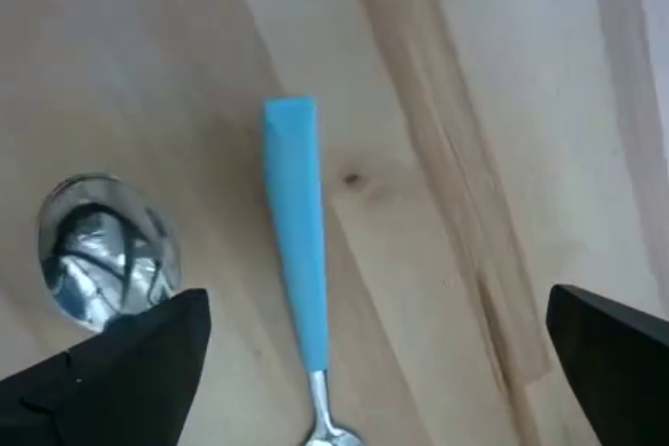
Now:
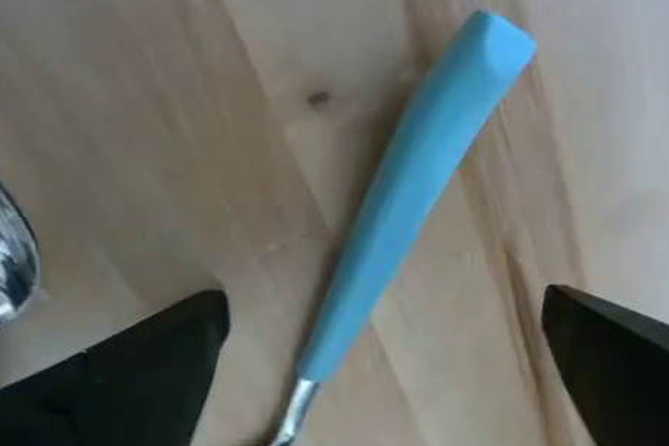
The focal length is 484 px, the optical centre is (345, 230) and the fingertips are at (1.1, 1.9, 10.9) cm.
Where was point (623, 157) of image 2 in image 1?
[553, 216]
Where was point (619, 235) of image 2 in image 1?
[557, 272]
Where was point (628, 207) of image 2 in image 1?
[561, 251]
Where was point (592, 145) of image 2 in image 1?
[531, 208]
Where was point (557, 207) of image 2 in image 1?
[512, 252]
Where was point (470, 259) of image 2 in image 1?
[451, 284]
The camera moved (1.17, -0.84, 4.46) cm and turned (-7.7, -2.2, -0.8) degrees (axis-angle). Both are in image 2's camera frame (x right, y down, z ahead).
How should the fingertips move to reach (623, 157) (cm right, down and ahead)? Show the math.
Match in image 1: (553, 216)
Lens distortion: small
Without the rotation = (553, 216) rotated by (7.7, 2.2, 0.8) degrees = (579, 153)
Parallax in x = 579 - 623 = -44 px
Pixels from centre = 579 - 345 = 234 px
Depth = (focal length * move right - pixels from centre * move ahead) / parallax = (484 * 1.17 - 234 * 4.46) / (-44) = (566.28 - 1043.64) / (-44) = -477.36 / (-44) = 10.8 cm
Right of the camera = (x - centre x) * depth / focal length = (623 - 345) * 10.8 / 484 = 6.2 cm
Down from the camera = (y - centre y) * depth / focal length = (157 - 230) * 10.8 / 484 = -1.6 cm
From the fingertips = (right, down, depth) - fingertips = (6.2, -1.6, 10.8) - (1.1, 1.9, 10.9) = (5.1, -3.5, -0.1) cm
Between the fingers? no
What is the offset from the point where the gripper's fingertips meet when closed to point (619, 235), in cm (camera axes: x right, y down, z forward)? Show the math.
Match in image 1: (557, 272)
Lens distortion: small
Without the rotation = (557, 272) rotated by (7.7, 2.2, 0.8) degrees = (579, 210)
Parallax in x = 579 - 619 = -40 px
Pixels from centre = 579 - 345 = 234 px
Depth = (focal length * move right - pixels from centre * move ahead) / parallax = (484 * 1.17 - 234 * 4.46) / (-40) = (566.28 - 1043.64) / (-40) = -477.36 / (-40) = 11.9 cm
Right of the camera = (x - centre x) * depth / focal length = (619 - 345) * 11.9 / 484 = 6.7 cm
Down from the camera = (y - centre y) * depth / focal length = (235 - 230) * 11.9 / 484 = 0.1 cm
From the fingertips = (right, down, depth) - fingertips = (6.7, 0.1, 11.9) - (1.1, 1.9, 10.9) = (5.6, -1.8, 1.0) cm
Between the fingers? no
